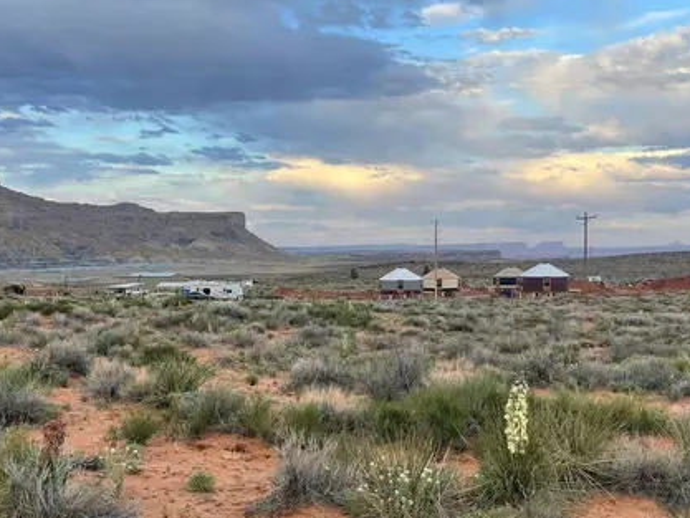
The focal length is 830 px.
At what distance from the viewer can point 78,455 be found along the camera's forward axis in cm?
769

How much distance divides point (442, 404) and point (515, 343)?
10145 millimetres

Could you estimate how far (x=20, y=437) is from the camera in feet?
25.0

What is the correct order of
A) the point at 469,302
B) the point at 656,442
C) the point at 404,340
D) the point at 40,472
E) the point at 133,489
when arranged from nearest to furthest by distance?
the point at 40,472 < the point at 133,489 < the point at 656,442 < the point at 404,340 < the point at 469,302

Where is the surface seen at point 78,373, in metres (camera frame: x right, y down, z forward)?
(-4.76, 2.05, 14.34)

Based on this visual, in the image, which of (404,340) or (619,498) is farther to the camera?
(404,340)

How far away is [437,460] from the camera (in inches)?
318

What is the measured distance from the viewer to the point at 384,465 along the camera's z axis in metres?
6.70

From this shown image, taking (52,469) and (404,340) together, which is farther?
(404,340)

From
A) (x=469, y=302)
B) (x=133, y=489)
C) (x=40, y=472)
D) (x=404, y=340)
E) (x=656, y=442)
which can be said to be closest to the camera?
(x=40, y=472)

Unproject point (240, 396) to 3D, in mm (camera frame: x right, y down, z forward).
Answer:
(-1383, 1824, 10746)

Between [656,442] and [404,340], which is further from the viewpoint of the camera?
[404,340]

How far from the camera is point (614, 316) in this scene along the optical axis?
3052 centimetres

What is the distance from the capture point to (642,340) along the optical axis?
71.8ft

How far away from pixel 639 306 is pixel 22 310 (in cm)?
2550

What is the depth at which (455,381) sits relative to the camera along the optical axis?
11095mm

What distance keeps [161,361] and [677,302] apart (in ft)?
109

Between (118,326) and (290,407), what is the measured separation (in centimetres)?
1243

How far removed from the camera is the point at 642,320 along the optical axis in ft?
92.8

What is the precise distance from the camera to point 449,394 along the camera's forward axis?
976cm

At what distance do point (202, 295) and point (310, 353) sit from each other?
3530cm

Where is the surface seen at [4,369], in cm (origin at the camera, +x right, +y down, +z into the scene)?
(-533, 174, 1247)

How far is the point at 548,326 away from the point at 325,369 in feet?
44.6
